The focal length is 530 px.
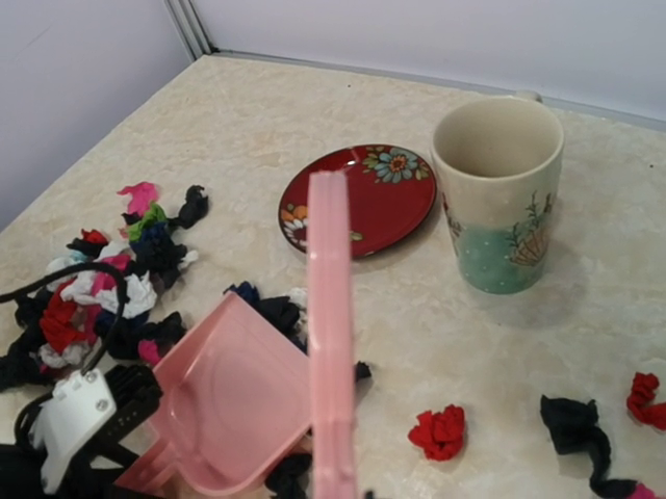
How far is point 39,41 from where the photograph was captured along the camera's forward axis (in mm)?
710

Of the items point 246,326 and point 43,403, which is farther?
point 246,326

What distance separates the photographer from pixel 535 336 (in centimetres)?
39.2

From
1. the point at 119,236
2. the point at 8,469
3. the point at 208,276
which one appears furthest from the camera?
the point at 119,236

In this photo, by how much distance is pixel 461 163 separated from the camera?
1.306 feet

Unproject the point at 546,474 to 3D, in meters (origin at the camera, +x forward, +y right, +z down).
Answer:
(0.323, 0.146, 0.150)

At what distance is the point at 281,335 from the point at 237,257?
144 mm

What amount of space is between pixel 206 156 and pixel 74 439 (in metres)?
0.453

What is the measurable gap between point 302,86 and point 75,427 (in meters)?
0.561

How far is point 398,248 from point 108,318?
0.291 m

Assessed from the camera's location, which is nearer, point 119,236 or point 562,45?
point 562,45

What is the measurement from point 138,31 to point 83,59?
0.114 m

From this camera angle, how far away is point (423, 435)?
0.345m

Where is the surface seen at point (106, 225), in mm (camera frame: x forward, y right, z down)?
(637, -278, -31)

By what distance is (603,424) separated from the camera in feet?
1.091

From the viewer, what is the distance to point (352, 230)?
508 millimetres

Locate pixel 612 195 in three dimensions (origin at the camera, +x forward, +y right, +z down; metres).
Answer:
(0.459, 0.266, -0.050)

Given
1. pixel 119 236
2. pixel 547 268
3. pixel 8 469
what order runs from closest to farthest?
pixel 8 469 → pixel 547 268 → pixel 119 236

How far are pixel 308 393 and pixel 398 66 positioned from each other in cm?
49.7

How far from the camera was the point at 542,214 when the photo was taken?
0.355 m

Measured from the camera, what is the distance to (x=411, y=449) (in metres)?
0.361

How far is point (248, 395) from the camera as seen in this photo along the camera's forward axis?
15.97 inches
